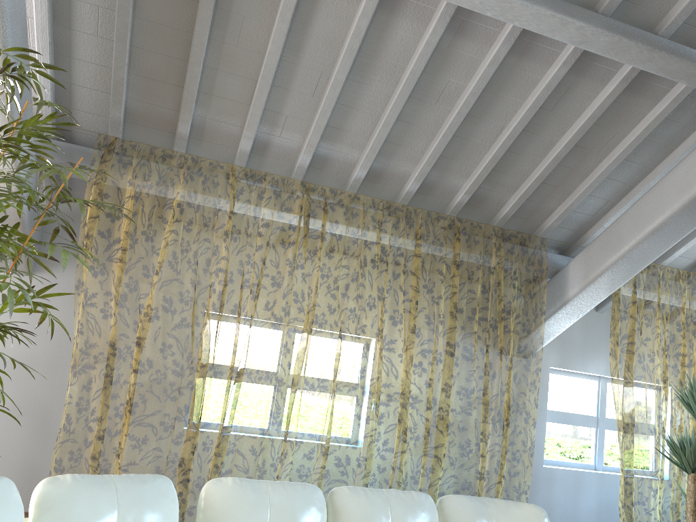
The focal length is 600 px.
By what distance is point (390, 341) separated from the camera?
32.6ft

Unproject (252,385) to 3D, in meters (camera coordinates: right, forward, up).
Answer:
(-1.49, 9.42, -1.95)

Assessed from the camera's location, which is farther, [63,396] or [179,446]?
[179,446]

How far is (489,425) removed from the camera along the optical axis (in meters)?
9.43

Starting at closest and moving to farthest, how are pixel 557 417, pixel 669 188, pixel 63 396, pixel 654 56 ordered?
pixel 654 56
pixel 669 188
pixel 63 396
pixel 557 417

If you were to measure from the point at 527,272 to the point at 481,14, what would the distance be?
7365 mm

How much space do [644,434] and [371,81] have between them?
363 inches

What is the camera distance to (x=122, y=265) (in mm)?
15025

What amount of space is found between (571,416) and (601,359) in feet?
2.10

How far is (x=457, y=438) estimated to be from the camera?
376 inches

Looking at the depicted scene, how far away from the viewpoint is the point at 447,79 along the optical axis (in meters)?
3.84

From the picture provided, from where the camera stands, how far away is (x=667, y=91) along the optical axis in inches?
156

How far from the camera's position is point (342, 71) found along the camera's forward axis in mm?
3699

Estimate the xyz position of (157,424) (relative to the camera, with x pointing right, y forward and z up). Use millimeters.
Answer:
(-2840, 8979, -2435)

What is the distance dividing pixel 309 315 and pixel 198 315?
6.02 ft

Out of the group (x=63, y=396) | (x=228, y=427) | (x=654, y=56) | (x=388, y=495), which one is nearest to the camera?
(x=388, y=495)

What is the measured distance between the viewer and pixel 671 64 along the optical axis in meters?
3.47

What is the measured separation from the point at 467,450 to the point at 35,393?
6.95m

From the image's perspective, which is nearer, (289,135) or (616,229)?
(289,135)

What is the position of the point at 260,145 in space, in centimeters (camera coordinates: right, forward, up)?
(-62, 426, 82)

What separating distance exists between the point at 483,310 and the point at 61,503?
9.03 m

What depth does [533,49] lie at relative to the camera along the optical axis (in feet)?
12.1

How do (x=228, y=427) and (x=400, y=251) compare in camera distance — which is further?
(x=228, y=427)
